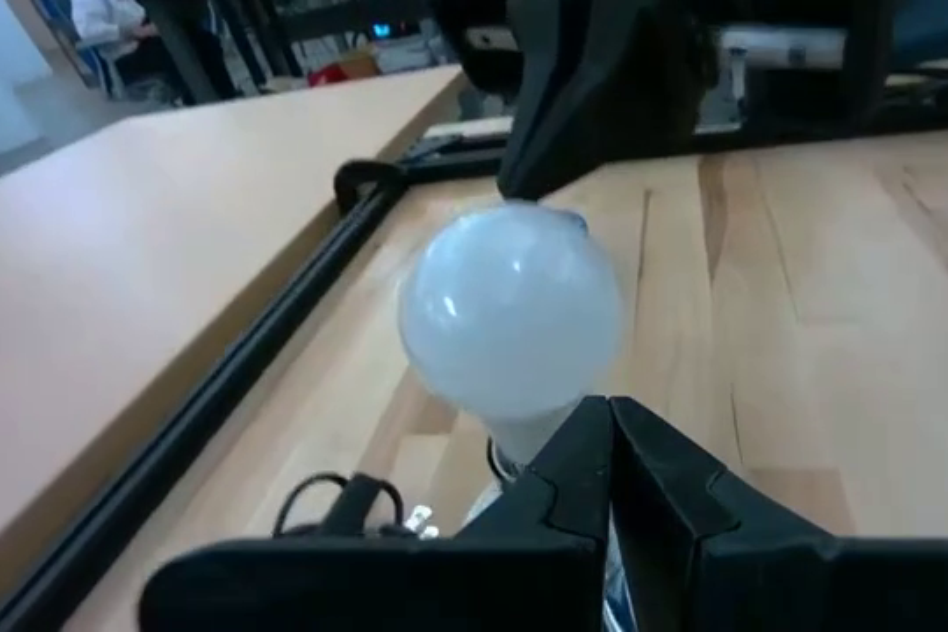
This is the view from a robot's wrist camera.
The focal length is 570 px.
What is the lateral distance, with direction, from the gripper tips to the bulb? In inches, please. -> left 0.8 inches
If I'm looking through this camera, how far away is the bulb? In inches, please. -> 5.3 inches
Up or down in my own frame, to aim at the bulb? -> up
